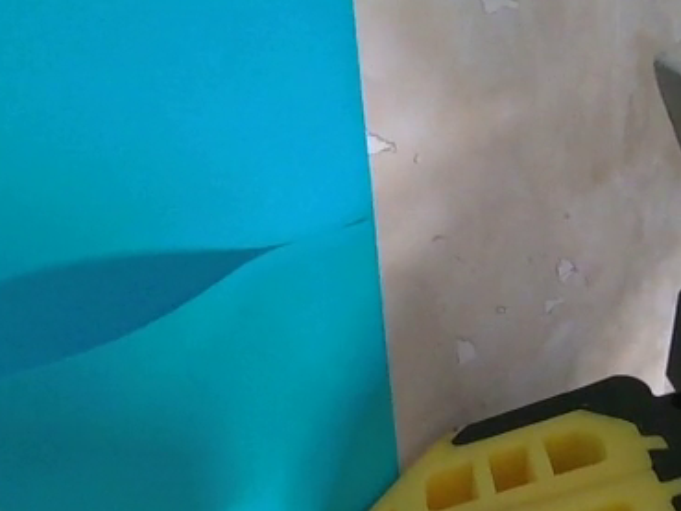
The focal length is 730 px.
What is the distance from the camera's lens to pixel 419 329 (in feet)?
0.497

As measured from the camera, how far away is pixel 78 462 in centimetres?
9.8

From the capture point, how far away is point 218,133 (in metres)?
0.114

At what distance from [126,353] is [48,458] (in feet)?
0.057

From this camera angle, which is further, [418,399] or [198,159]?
[418,399]

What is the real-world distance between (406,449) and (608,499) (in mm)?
47

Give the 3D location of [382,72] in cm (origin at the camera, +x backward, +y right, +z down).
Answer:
(-14.0, 0.8, -3.4)

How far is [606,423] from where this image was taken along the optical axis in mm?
130

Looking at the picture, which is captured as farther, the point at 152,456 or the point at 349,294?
the point at 349,294

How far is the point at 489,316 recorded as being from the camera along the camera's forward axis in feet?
0.557

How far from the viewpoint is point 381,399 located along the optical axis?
14.2cm

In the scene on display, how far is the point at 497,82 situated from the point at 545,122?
0.023m

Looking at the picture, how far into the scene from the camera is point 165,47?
0.107 meters

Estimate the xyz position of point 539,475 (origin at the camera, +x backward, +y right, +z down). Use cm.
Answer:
(-12.6, 3.5, 3.9)

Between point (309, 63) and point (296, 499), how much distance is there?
76mm

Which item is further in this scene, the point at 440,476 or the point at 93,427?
the point at 440,476

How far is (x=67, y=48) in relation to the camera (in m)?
0.096
